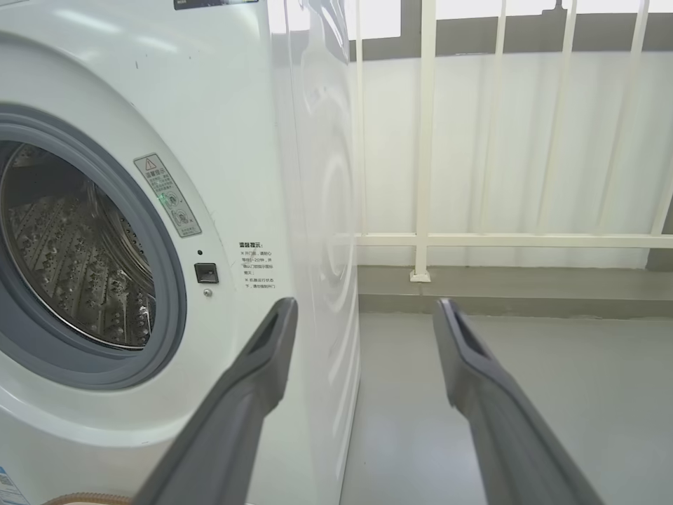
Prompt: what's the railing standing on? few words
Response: a low grey ledge

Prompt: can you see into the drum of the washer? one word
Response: Yes

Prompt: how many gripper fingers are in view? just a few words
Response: two gripper fingers

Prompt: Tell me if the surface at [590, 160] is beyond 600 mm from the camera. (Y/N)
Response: Y

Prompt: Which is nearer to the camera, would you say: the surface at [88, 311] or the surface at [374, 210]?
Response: surface at [88, 311]

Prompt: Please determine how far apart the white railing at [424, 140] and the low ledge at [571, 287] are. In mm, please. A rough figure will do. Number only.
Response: 692

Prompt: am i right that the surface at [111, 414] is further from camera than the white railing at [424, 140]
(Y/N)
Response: N

